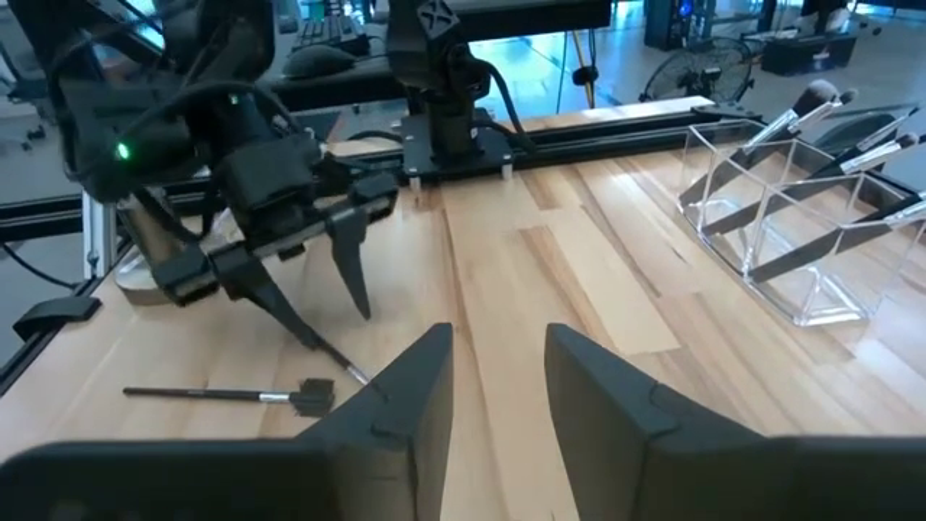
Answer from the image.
hand lateral shift for the holder at x=815, y=259:
Right: 0.23 m.
the holder at x=815, y=259 offset from the jaw tips along pointing direction:
0.20 m.
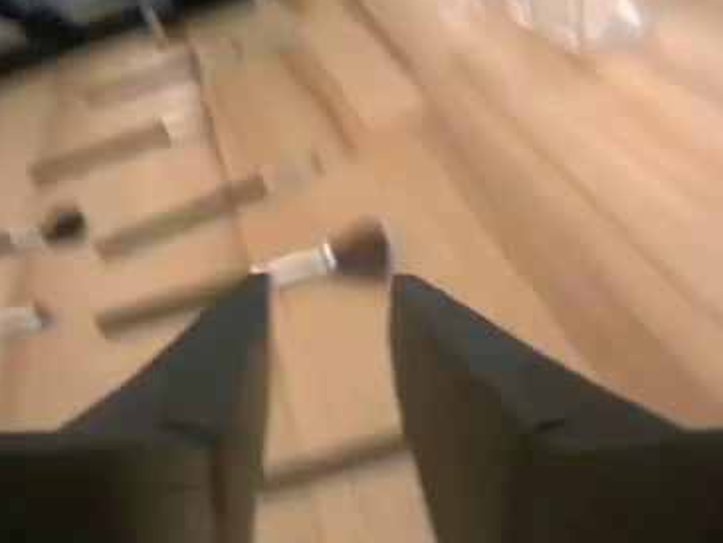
hand lateral shift for the makeup brush at x=30, y=236:
Left: 0.17 m.
the makeup brush at x=30, y=236 offset from the jaw tips along pointing direction:
0.28 m.
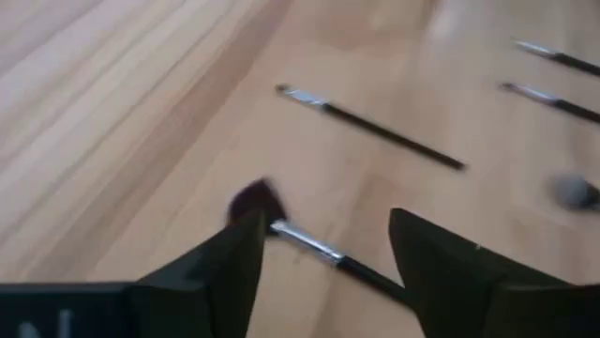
hand lateral shift for the silver ferrule at x=286, y=230:
Left: 0.02 m.
the silver ferrule at x=286, y=230 offset from the jaw tips along pointing direction:
0.05 m.
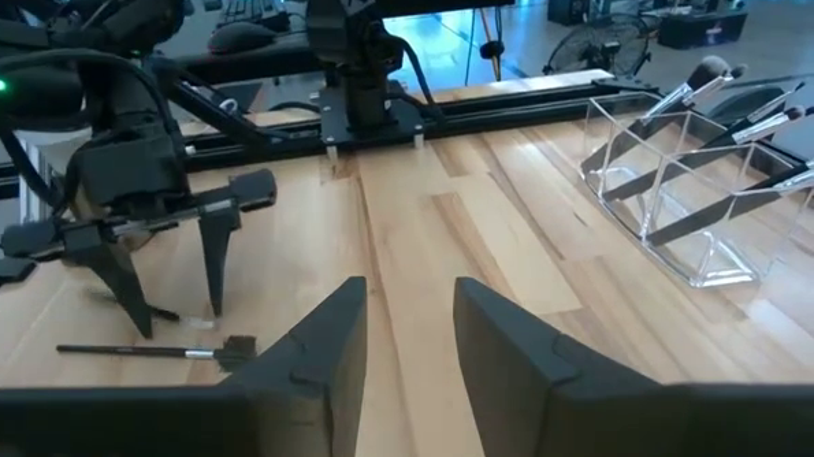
hand lateral shift for the holder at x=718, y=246:
Right: 0.26 m.
the holder offset from the jaw tips along pointing direction:
0.22 m.
